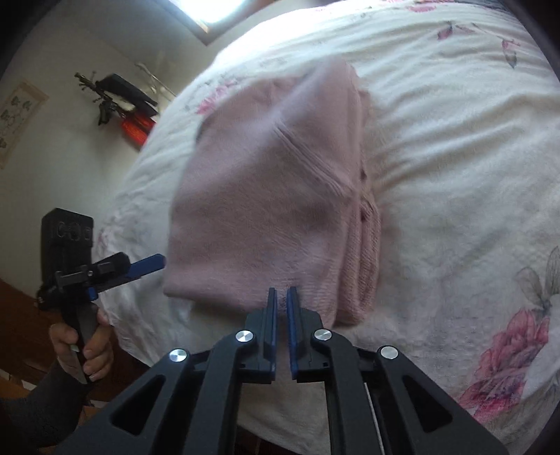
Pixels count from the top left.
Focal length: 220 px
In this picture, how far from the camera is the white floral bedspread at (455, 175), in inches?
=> Roughly 4.3in
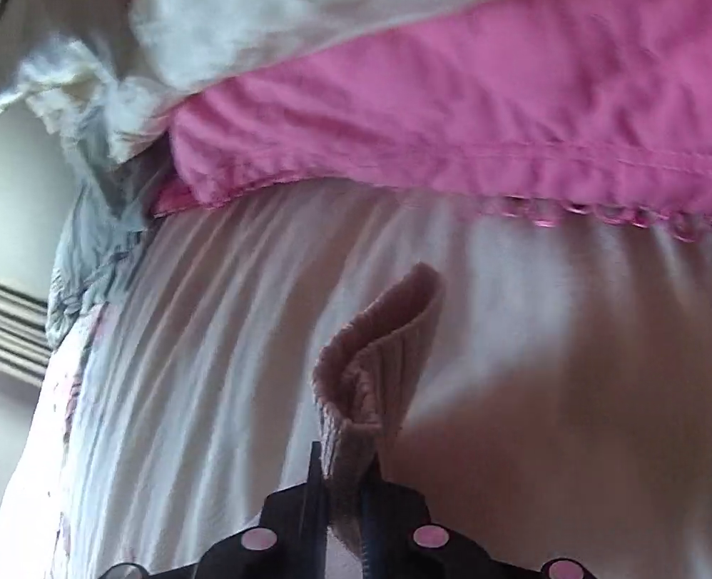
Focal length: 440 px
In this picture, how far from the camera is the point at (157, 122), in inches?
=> Roughly 15.0in
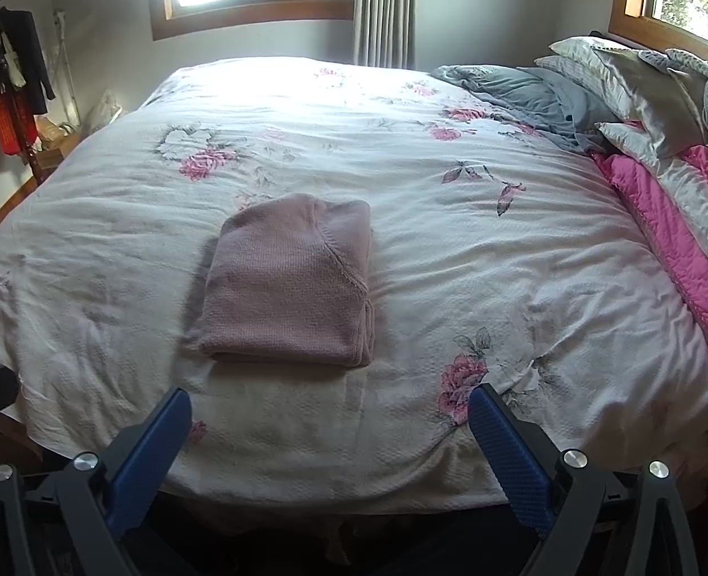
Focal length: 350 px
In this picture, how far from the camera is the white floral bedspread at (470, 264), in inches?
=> Roughly 20.1in
